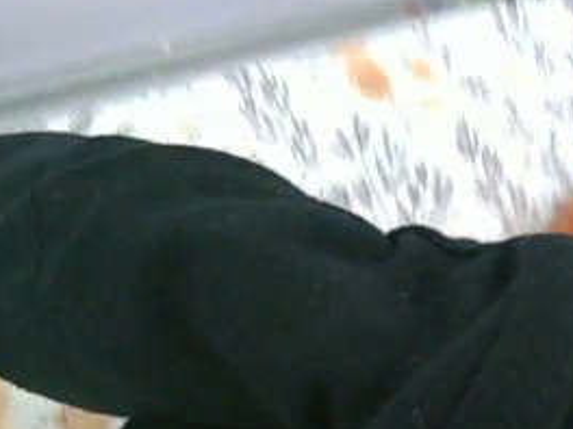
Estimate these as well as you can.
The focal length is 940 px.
Looking at this photo, what's the depth of the spot at (354, 167)? Measure in cm. Answer: ~54.7 centimetres
Camera-to-spot at (170, 81) range? Measure in cm. Answer: ~54.2 centimetres
Depth-wise, how much farther is the spot at (565, 14) than the spot at (118, 9)? Measure in cm. Answer: ~13.5 centimetres
What's the distance from my viewpoint to the spot at (417, 1)? Measure in cm. Answer: ~63.7 centimetres
What's the depth of the spot at (1, 96) in this frame? Measure in cm. Answer: ~51.4 centimetres
Distance of the spot at (109, 120) from the lens? Measure in cm. Answer: ~51.9 centimetres
